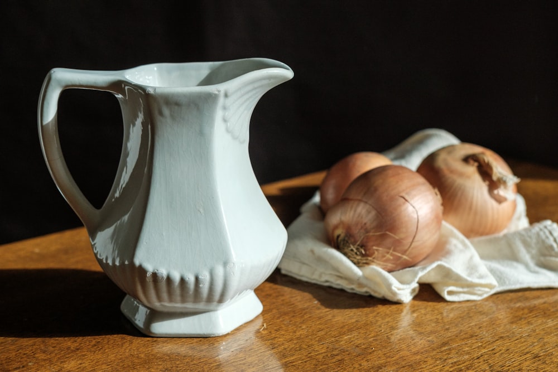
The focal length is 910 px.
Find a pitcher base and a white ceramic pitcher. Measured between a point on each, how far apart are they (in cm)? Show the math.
Pitcher base: pixel (191, 319), depth ≈ 66.0 cm
White ceramic pitcher: pixel (179, 192), depth ≈ 62.2 cm
Difference across the image ≈ 9.3 cm
Depth difference = 66.0 − 62.2 = 3.8 cm
Distance = √(difference across the image² + depth difference²) = √(9.3² + 3.8²) = 10.0 cm
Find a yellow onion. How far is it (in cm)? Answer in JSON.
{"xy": [386, 219], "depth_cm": 73.6}
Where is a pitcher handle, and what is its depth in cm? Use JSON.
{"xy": [53, 137], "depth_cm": 63.8}
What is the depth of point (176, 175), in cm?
62.1
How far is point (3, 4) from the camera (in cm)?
97.2
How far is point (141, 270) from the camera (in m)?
0.617
